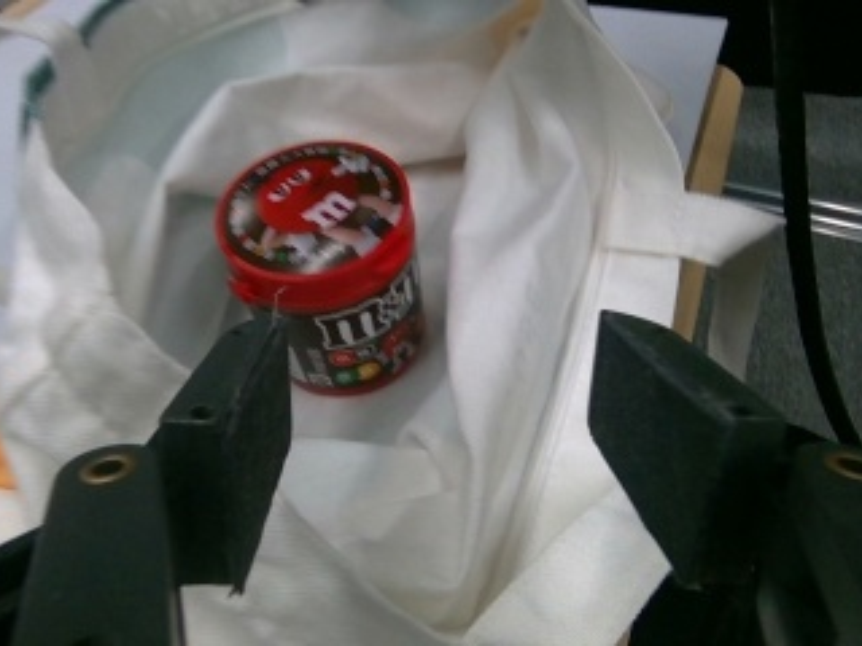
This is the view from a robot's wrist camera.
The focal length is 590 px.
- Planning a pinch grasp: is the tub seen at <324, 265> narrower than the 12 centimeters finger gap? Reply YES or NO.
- YES
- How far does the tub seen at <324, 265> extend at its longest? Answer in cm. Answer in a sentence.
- The longest visible dimension of the tub seen at <324, 265> is 9.2 centimeters.
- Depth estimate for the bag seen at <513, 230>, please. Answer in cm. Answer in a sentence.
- Measured from the camera, the bag seen at <513, 230> is 19.8 centimeters away.
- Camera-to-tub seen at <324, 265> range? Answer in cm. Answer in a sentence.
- The depth of the tub seen at <324, 265> is 17.3 centimeters.
